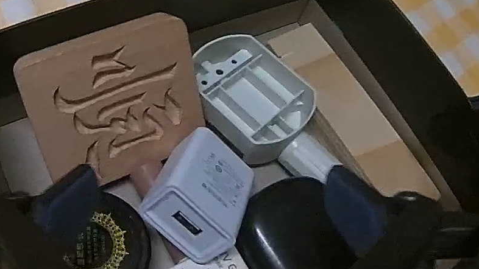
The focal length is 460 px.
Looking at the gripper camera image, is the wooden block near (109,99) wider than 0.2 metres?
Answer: No
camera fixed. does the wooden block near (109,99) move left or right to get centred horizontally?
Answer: Right
